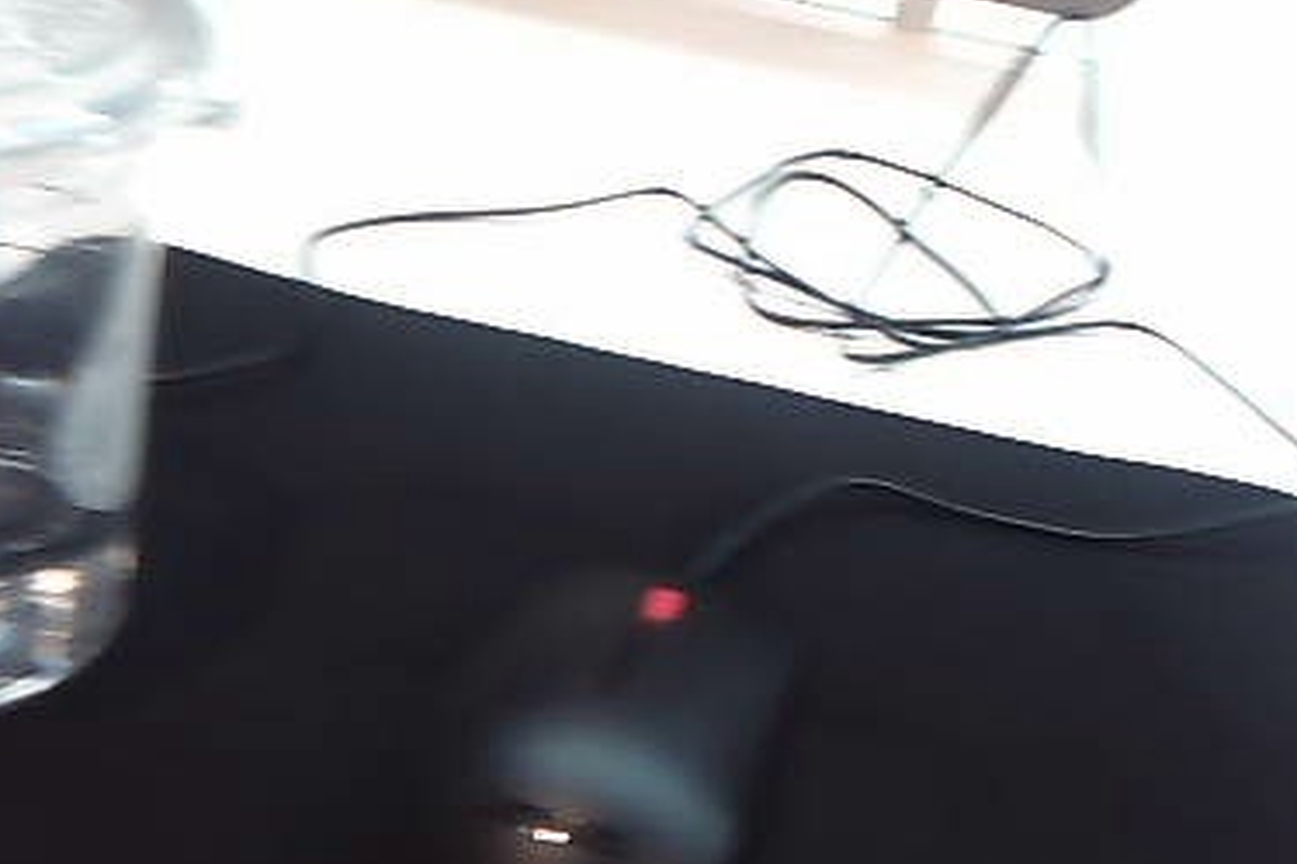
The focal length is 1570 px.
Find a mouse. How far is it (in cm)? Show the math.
Location: (605, 733)
Edges: (432, 738), (744, 831)
Size in the image = sqrt((744 - 432)^2 + (831 - 738)^2) = 326 px
Real size ≈ 5.6 cm
Distance = focal length * real size / size in the image = 1570 * 5.6 / 326 = 27.0 cm
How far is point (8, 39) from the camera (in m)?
0.247
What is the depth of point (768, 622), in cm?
34.2
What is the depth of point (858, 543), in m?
0.376
